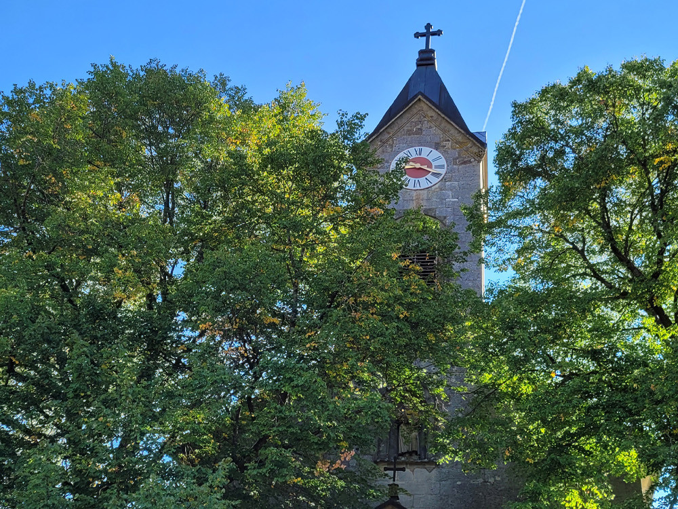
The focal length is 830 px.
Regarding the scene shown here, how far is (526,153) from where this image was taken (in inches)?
723

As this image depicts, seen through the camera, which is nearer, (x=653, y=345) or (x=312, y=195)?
(x=653, y=345)

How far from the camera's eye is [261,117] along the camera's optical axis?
2109 cm

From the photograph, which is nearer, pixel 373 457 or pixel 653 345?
pixel 653 345

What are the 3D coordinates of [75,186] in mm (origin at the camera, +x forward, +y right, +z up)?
(16696, -5317, 1362)

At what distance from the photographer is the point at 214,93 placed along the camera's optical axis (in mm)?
20641

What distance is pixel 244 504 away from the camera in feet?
48.9

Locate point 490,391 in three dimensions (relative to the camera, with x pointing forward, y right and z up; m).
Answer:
(18.47, 3.36, -3.05)

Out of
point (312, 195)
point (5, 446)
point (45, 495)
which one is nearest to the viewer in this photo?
point (45, 495)

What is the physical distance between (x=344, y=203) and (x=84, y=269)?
6007mm

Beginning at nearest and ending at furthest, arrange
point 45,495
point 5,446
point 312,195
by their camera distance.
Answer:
point 45,495, point 5,446, point 312,195

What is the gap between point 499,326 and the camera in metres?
16.8

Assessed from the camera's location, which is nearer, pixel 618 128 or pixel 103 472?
pixel 103 472

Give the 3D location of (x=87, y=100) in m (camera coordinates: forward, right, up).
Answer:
(20.41, -6.20, 3.80)

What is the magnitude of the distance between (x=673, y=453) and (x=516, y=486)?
7331 millimetres

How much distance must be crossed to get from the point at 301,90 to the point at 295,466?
11.5 meters

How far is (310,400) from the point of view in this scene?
14.8 metres

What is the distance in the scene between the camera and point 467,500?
20.2 m

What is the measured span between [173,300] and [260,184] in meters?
3.23

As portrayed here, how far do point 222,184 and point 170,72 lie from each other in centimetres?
437

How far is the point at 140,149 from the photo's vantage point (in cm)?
1933

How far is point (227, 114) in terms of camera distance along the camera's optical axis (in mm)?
20270

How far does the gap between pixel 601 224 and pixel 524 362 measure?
3550mm
